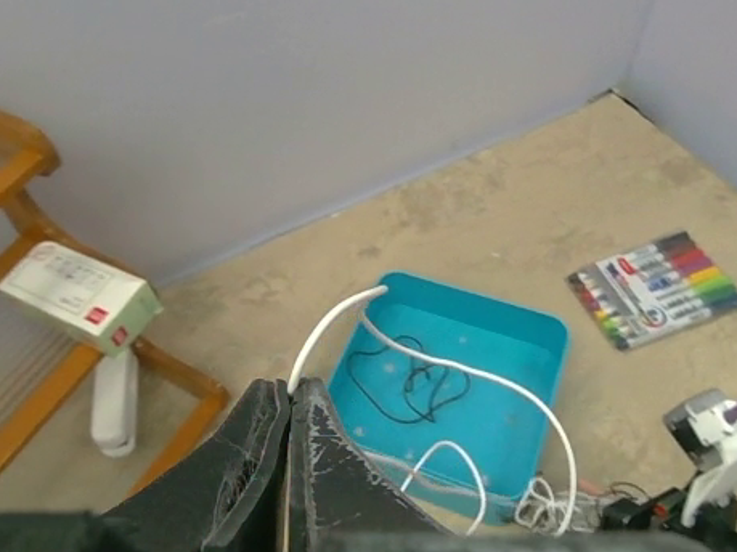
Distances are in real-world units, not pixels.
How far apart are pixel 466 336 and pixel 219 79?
13.25 inches

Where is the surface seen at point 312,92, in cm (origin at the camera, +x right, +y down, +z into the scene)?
(-5.6, -17.8, 66.8)

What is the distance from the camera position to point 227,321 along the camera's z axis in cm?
70.9

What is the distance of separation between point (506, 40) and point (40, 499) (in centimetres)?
65.4

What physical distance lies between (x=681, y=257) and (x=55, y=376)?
1.989 ft

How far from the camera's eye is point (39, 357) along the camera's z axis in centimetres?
60.1

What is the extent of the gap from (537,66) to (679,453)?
1.486ft

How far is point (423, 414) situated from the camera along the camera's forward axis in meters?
0.639

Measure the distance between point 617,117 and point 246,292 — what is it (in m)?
0.513

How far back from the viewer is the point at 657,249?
0.734 meters

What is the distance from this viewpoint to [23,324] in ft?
1.907

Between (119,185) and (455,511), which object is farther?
(119,185)

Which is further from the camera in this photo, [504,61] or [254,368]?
[504,61]

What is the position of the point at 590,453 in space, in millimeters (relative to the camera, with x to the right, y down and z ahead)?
(193, 155, 615)

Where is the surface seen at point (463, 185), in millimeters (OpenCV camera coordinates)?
(110, -106, 818)

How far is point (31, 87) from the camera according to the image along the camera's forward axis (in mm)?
517

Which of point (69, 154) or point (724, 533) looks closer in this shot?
point (724, 533)

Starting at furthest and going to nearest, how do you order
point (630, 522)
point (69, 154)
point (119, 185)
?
point (119, 185), point (69, 154), point (630, 522)

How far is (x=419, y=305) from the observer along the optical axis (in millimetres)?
701

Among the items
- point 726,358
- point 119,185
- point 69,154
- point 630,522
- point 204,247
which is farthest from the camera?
point 204,247

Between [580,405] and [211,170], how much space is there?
41.4 centimetres

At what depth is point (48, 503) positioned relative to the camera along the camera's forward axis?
1.943ft

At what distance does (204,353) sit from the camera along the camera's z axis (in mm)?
686
